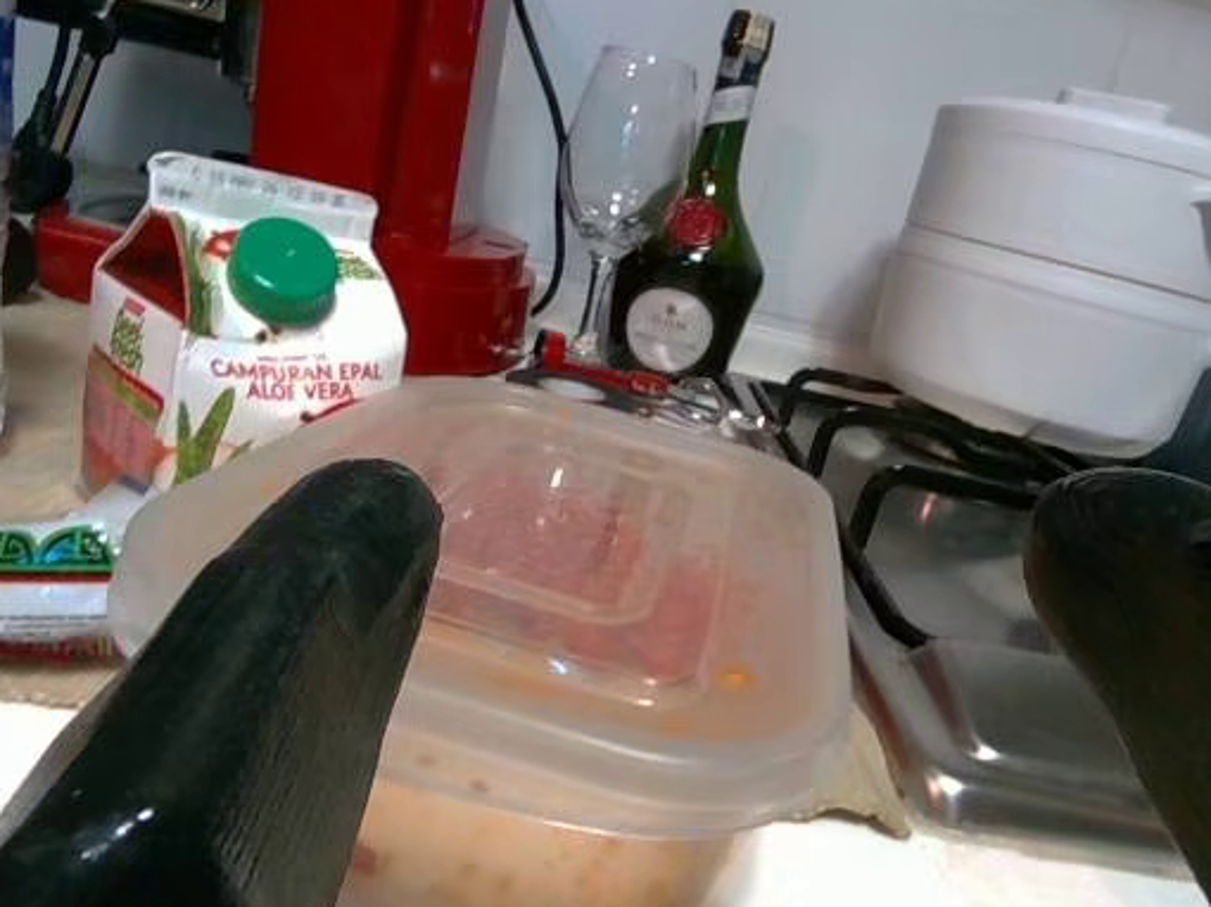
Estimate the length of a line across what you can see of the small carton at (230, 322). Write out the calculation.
Real span ≈ 8.6 cm
Opposite edges: (91, 322), (404, 322)
Span in the image = 404 - 91 = 313 px
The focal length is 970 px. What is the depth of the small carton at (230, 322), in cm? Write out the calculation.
Distance = focal length · real span / span in the image = 970 · 8.6 / 313 = 26.7 cm
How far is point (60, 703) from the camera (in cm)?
20.2
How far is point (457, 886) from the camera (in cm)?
17.5
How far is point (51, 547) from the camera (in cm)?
20.1
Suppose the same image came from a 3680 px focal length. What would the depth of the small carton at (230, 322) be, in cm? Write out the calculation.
Distance = focal length · real span / span in the image = 3680 · 8.6 / 313 = 101.1 cm
